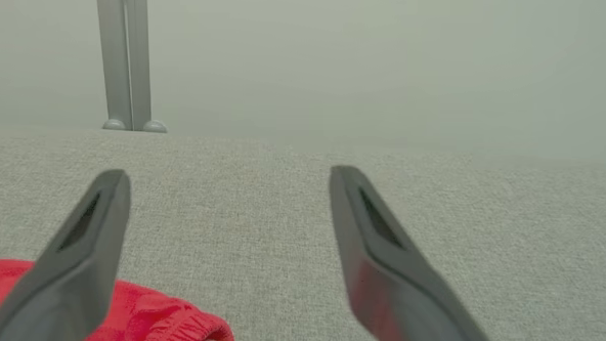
**Question:** Ranking the spot at (x=77, y=71) and the spot at (x=183, y=331) by distance from the camera, which comes out farther?
**Answer:** Looks like the spot at (x=77, y=71).

**Question:** Tell me how far into the scene the spot at (x=43, y=34) sits, measured from the camera. In cm, please.
**Answer:** Somewhere near 70.7 cm.

**Question:** Q: distance between the spot at (x=525, y=281) and the spot at (x=284, y=27) in cm?
**Answer:** I get 50.0 cm.

**Question:** Any idea how far the spot at (x=77, y=71) is from the spot at (x=201, y=223) in cm?
**Answer:** My estimate is 52.5 cm.

**Question:** The spot at (x=43, y=34) is how far from the spot at (x=183, y=331) in cm?
**Answer:** approx 66.0 cm

